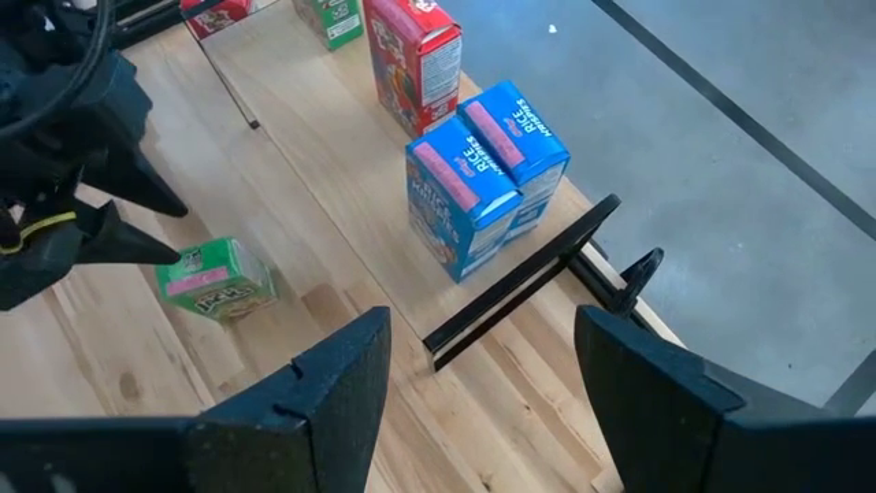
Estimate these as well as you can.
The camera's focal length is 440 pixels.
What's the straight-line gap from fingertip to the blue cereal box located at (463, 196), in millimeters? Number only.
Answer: 162
